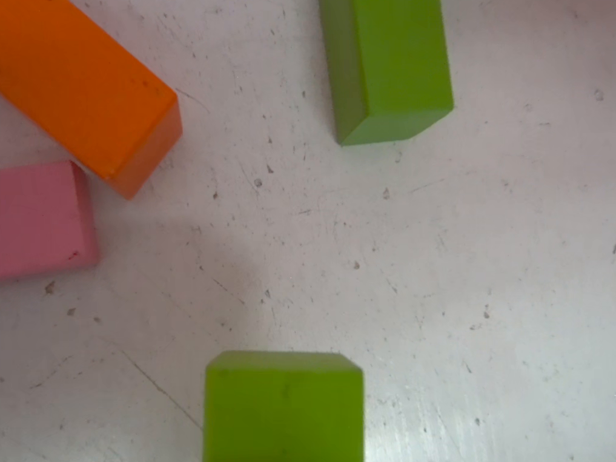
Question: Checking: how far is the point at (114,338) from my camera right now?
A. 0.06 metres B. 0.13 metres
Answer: B.

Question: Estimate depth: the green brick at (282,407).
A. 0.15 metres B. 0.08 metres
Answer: B.

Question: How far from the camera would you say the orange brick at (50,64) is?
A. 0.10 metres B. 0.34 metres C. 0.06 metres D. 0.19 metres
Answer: A.

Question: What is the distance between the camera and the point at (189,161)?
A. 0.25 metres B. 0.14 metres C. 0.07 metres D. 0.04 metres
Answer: B.

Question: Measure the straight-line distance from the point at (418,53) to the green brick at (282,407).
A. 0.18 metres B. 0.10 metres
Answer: B.

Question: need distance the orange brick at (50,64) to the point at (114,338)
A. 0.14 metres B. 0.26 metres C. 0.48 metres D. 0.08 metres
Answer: D.

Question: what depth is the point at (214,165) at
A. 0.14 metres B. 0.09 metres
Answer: A.

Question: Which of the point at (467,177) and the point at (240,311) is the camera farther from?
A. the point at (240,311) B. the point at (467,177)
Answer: B.

